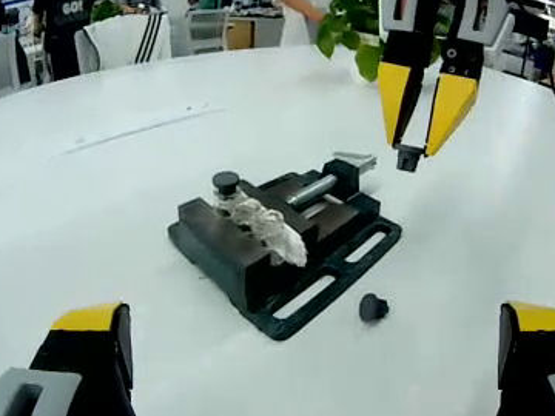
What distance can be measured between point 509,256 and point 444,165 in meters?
0.183

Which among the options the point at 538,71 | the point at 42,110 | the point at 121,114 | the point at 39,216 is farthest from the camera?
the point at 538,71

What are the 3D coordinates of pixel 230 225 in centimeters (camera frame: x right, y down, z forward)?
(-3.0, 1.2, 20.9)

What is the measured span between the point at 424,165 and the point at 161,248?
0.326 meters

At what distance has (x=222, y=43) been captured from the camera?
9.905 ft

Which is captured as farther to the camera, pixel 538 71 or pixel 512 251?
pixel 538 71

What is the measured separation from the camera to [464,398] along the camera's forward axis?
0.466ft

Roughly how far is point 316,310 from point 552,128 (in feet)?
2.658

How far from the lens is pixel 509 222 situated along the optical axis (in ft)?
0.922

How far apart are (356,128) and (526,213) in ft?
0.940

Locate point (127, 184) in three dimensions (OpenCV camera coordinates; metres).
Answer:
(-0.166, -0.022, 0.331)

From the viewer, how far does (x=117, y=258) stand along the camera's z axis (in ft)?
0.780

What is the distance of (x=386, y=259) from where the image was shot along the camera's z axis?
9.73 inches

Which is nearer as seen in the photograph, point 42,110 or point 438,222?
point 438,222

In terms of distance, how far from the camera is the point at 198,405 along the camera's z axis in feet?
0.486

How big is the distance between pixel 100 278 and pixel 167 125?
31.9cm

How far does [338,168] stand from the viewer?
0.921 feet

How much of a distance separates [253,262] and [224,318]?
48 mm

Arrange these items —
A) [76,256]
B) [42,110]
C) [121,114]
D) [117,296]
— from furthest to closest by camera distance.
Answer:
[42,110]
[121,114]
[76,256]
[117,296]

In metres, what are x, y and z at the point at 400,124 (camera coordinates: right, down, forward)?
(0.069, -0.047, 0.171)

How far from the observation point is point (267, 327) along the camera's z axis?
0.623 ft

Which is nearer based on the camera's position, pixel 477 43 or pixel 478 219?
pixel 477 43

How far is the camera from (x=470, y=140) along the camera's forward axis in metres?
0.468
